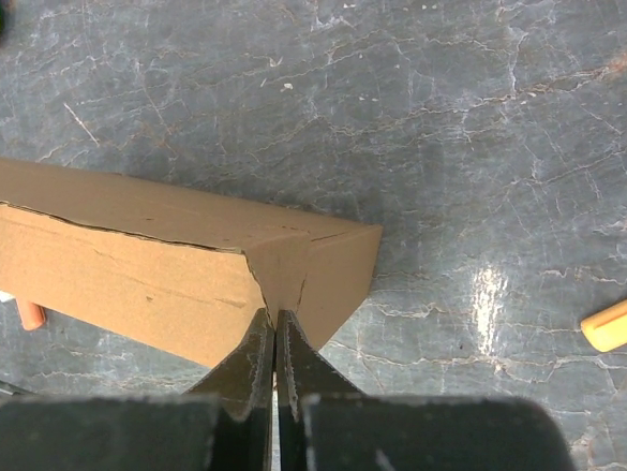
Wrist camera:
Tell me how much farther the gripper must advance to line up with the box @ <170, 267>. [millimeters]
I'd say 29 millimeters.
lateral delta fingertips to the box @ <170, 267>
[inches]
1.7 inches left, more or less.
